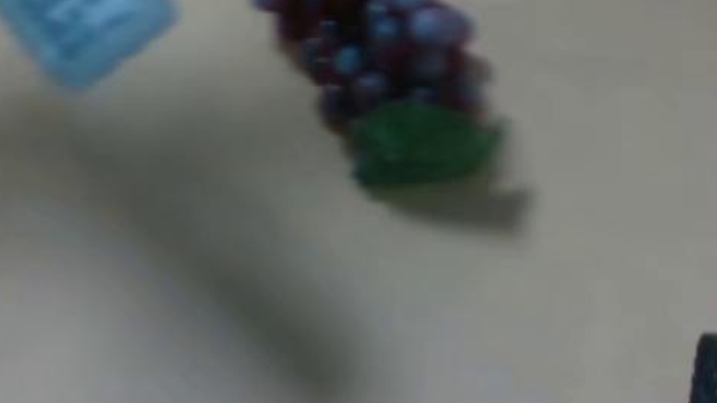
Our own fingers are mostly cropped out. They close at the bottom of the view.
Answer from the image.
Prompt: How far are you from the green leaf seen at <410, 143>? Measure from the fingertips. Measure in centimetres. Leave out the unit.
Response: 29.9

